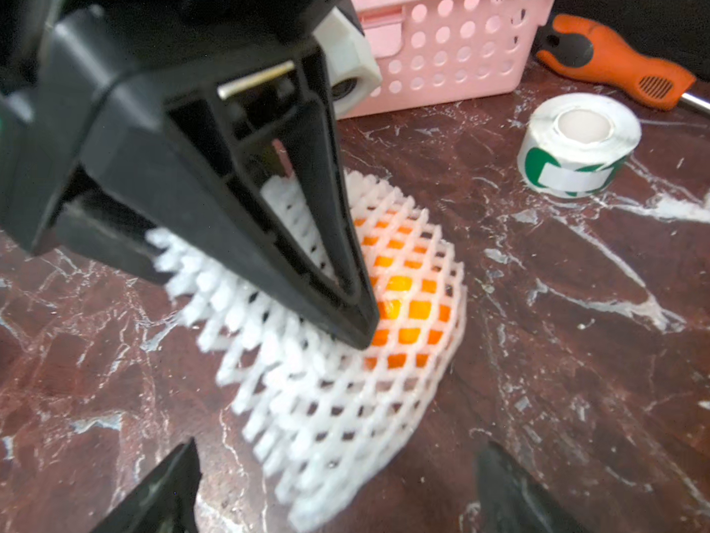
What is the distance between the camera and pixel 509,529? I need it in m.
About 0.083m from the camera.

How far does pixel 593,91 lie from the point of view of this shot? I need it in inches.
Somewhere near 9.8in.

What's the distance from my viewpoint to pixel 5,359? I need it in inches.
8.2in, roughly.

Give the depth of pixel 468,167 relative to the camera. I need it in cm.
23.2cm or so.

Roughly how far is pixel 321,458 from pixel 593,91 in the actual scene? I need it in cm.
That's roughly 28.9cm.

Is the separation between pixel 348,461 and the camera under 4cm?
no

